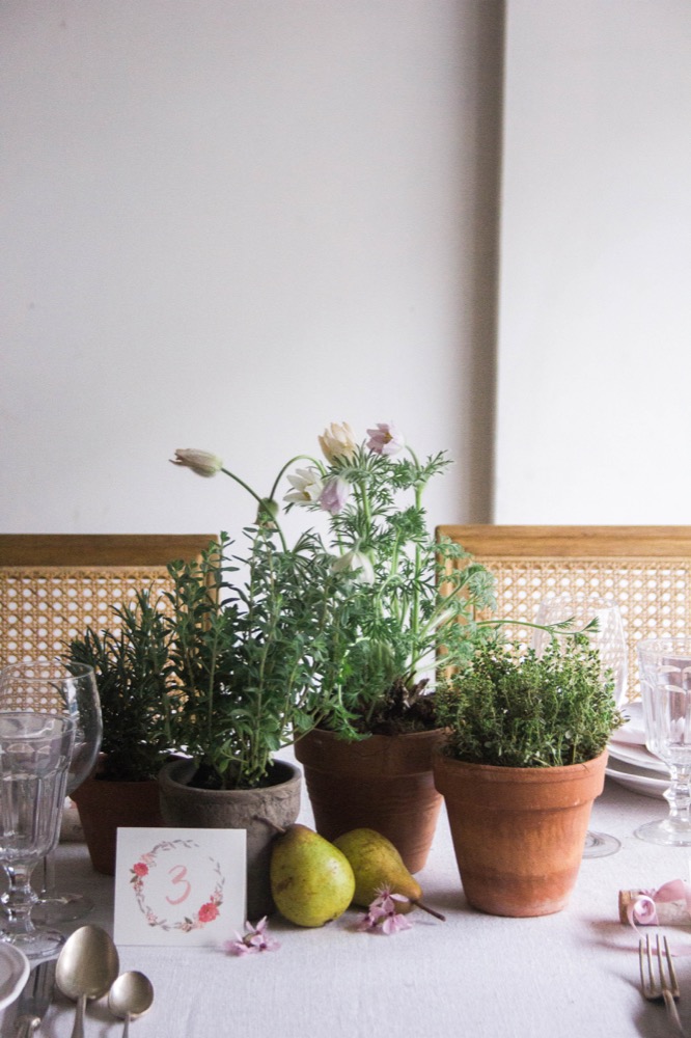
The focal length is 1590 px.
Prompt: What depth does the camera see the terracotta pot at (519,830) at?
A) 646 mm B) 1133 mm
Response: B

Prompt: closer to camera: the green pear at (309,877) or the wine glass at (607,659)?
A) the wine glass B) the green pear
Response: B

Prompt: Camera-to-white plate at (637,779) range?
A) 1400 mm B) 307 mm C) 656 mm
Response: A

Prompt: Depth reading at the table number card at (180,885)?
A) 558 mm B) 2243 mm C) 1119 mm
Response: C

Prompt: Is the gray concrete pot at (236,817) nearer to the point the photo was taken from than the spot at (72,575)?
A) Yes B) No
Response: A

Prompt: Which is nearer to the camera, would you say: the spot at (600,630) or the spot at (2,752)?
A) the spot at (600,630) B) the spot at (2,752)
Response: B

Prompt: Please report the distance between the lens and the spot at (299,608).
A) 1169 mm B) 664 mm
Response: A

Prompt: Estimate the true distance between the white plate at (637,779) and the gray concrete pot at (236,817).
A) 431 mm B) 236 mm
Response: A

